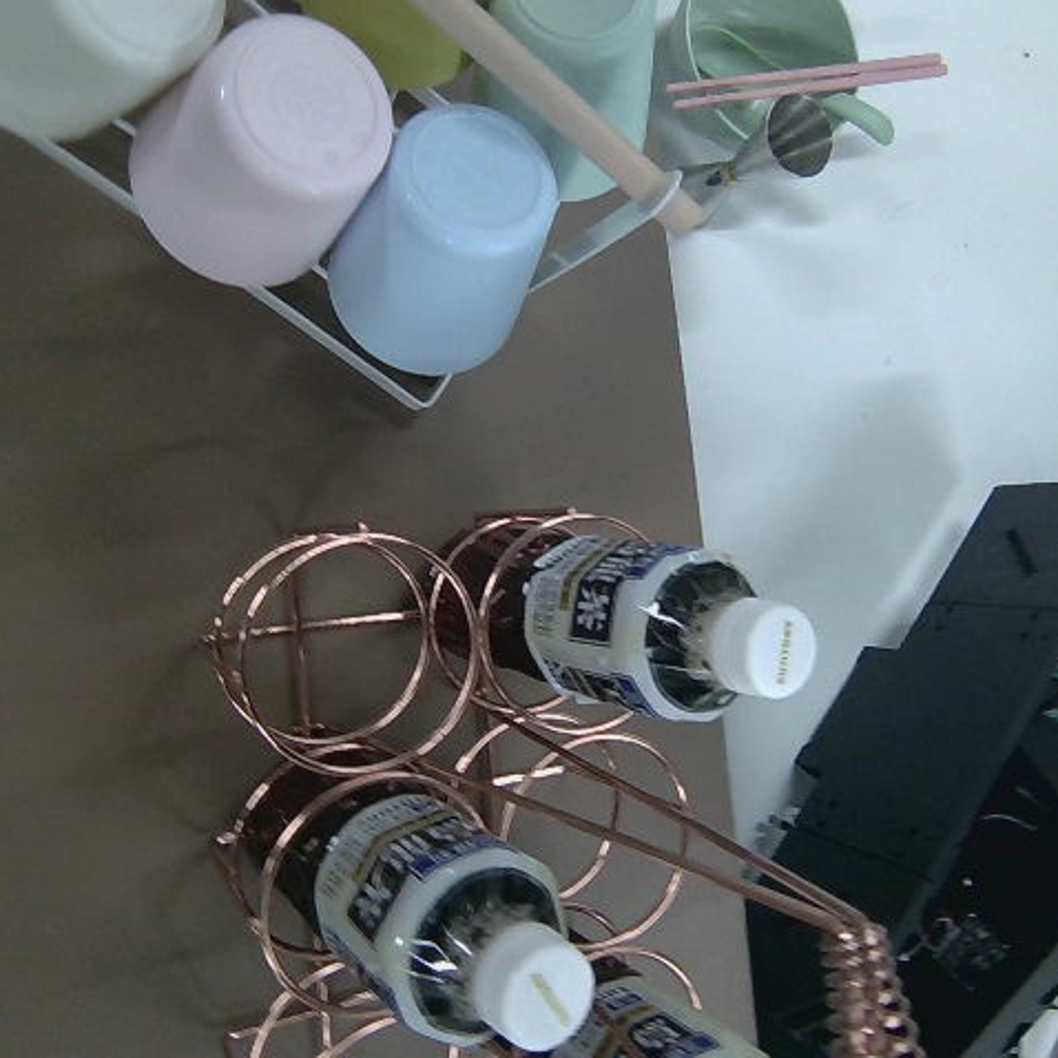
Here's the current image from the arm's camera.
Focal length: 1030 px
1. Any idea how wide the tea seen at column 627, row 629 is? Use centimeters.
about 5.7 centimetres
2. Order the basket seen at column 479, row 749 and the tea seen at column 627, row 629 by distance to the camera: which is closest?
the tea
